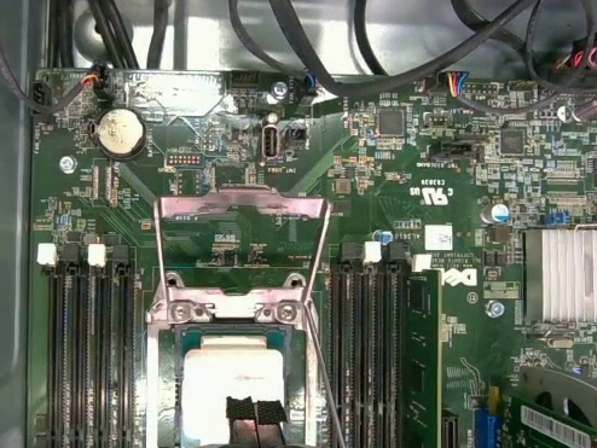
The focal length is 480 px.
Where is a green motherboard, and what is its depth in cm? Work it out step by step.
Location: (386, 213)
Endpoints: (30, 286), (552, 286)
Apparent size = 552 - 30 = 522 px
Physical size ≈ 23.3 cm
Distance = focal length · physical size / apparent size = 480 · 23.3 / 522 = 21.4 cm
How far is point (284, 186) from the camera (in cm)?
21.8
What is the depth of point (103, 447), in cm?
21.0
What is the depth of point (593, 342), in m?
0.222
